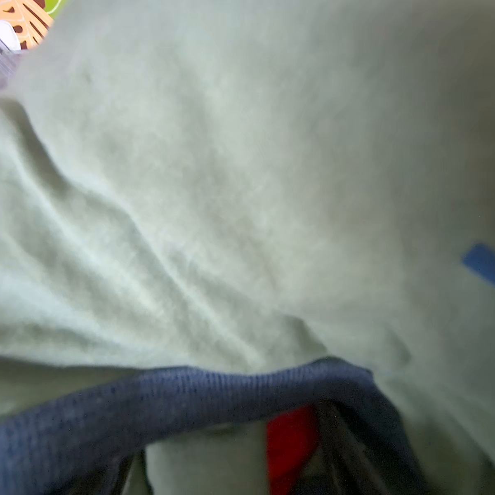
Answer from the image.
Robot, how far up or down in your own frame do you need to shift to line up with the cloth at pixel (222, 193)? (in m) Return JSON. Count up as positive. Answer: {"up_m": 0.071}
